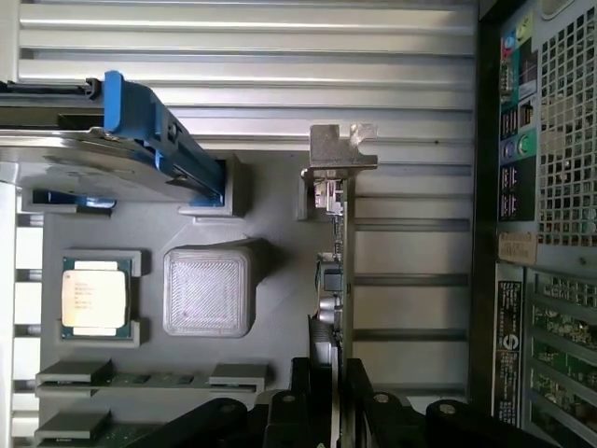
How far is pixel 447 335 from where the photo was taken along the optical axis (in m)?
0.26

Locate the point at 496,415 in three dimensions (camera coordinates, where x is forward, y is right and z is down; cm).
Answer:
(24.2, 13.3, 12.5)

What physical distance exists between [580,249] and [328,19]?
0.22 meters

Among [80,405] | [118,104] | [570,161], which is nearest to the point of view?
[118,104]

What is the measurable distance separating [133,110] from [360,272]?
197 mm

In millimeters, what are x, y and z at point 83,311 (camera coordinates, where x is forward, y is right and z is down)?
(239, -141, 54)

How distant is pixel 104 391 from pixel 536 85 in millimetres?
317

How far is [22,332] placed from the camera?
26.3 centimetres

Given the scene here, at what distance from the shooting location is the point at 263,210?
0.842 feet

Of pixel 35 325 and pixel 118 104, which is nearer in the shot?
pixel 118 104

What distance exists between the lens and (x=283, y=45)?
0.866 ft

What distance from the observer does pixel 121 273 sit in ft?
0.79

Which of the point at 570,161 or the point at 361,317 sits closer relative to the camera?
the point at 570,161

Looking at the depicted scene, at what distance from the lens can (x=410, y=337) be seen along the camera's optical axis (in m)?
0.26

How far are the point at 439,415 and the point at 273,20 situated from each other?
10.57 inches

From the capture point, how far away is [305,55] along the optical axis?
0.866 feet

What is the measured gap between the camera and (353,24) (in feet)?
0.87

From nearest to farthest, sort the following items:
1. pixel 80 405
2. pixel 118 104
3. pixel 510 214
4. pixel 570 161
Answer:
pixel 118 104 → pixel 570 161 → pixel 510 214 → pixel 80 405

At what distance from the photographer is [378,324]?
10.32 inches

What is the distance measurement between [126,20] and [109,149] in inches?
8.11

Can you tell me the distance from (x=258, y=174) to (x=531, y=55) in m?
0.18

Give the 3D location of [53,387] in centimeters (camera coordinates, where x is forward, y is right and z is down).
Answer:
(22.9, -15.4, 10.1)

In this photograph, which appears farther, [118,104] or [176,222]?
[176,222]
